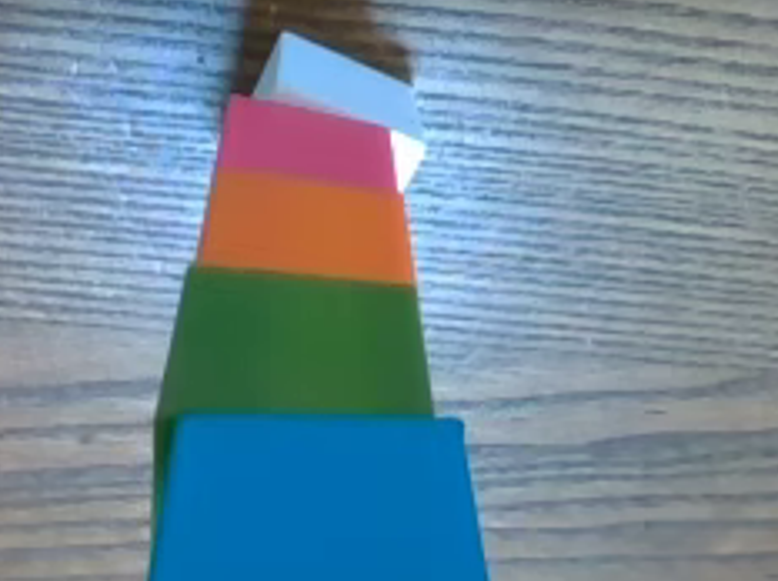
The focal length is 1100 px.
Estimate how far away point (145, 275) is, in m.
0.212
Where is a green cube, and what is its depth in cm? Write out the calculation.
Position in the image: (298, 345)
Edges: (165, 380), (429, 380)
Span in pixels = 429 - 165 = 264 px
Real span ~ 2.6 cm
Depth = focal length * real span / span in pixels = 1100 * 2.6 / 264 = 10.8 cm
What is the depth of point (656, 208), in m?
0.206
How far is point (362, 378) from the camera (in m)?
0.109
